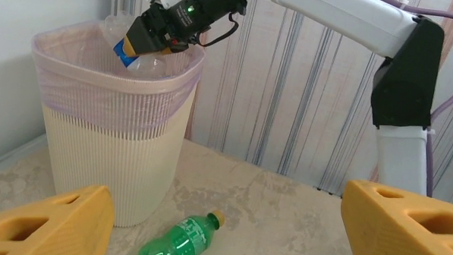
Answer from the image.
- relative to the green bottle at pixel (168, 252), is the bin at pixel (116, 124) down or up in the photo
- up
- As seen in the picture, which way should the gripper move horizontally to close the gap between itself and the bin at pixel (116, 124)?
- left
- Do your fingertips sit right of the green bottle at pixel (168, 252)?
- yep
- Does a forward move of 0.1 m take the gripper's fingertips past the green bottle at pixel (168, 252)?
- nope
